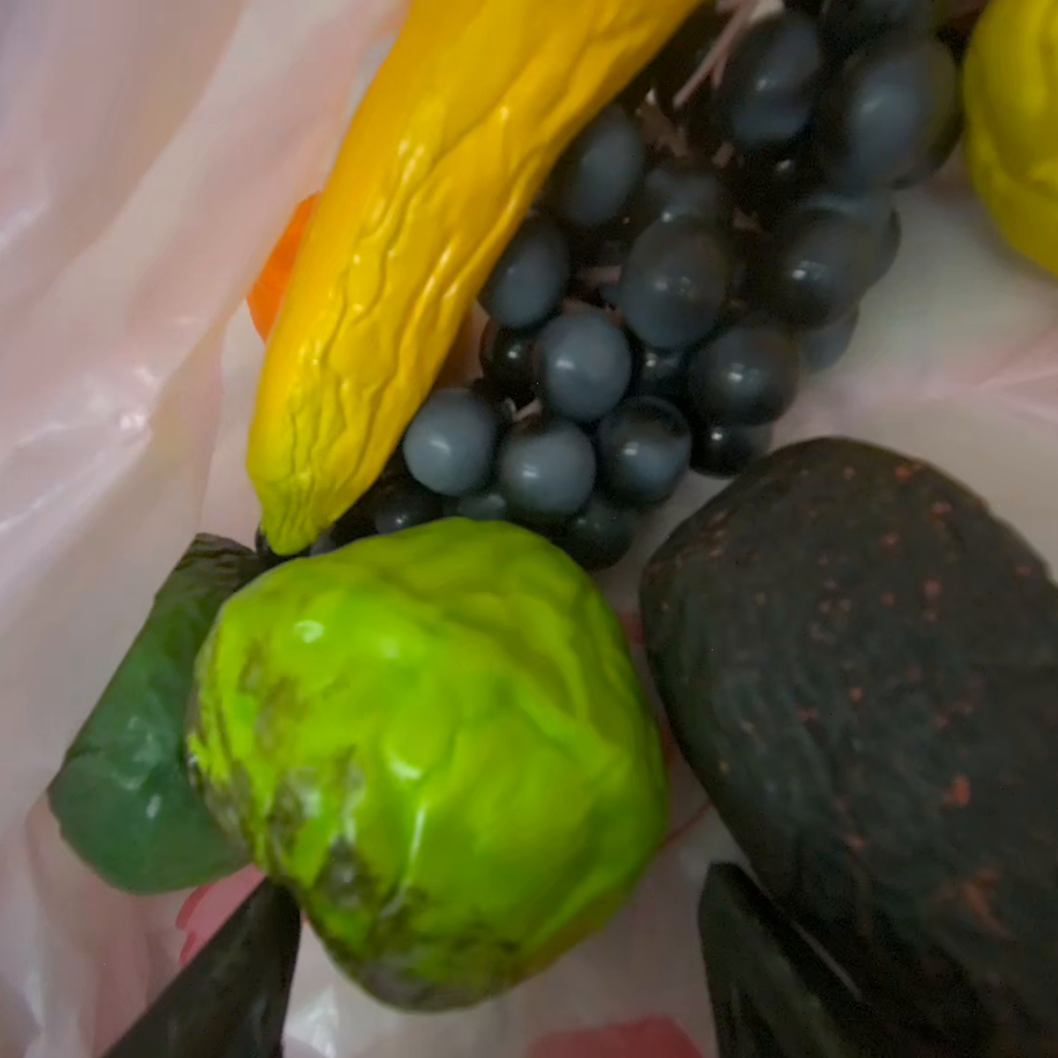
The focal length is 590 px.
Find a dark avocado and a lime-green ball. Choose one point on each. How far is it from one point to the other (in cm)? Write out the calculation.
Dark avocado: at (910, 747), depth ≈ 6.7 cm
Lime-green ball: at (428, 765), depth ≈ 7.3 cm
Offset across the image ≈ 5.6 cm
Depth offset = 7.3 - 6.7 = 0.6 cm
Distance = √(offset across the image² + depth offset²) = √(5.6² + 0.6²) = 5.6 cm
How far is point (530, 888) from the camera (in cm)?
7.6
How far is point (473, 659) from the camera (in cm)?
7.8
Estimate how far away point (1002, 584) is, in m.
0.07
